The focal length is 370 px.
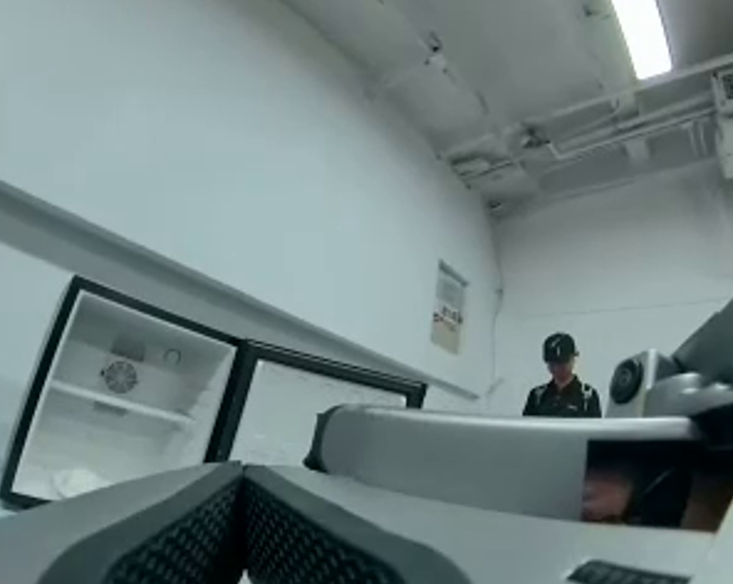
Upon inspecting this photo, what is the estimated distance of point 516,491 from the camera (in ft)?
0.293

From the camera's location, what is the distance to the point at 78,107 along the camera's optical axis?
91.0 centimetres

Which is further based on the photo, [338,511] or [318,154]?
[318,154]

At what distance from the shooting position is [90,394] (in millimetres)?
596

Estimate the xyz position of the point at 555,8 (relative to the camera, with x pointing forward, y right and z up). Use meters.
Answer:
(1.755, 1.130, 1.478)

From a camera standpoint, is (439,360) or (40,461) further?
(439,360)

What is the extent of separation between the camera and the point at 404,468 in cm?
10.1

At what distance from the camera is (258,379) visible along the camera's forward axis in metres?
0.771

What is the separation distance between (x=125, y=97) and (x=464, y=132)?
221.8cm

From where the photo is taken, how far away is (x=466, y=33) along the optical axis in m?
1.963

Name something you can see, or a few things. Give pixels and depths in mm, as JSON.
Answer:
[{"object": "plate", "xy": [75, 478], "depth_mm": 548}]

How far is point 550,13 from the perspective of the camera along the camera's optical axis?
1787 mm

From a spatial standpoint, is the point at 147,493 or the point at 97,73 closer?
the point at 147,493

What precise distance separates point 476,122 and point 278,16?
1.467m

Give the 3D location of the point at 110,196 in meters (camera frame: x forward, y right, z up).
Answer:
(1.003, -0.822, 0.318)

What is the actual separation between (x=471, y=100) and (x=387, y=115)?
20.58 inches

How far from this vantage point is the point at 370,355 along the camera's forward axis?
1974 mm

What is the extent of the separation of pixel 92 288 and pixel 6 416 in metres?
0.738
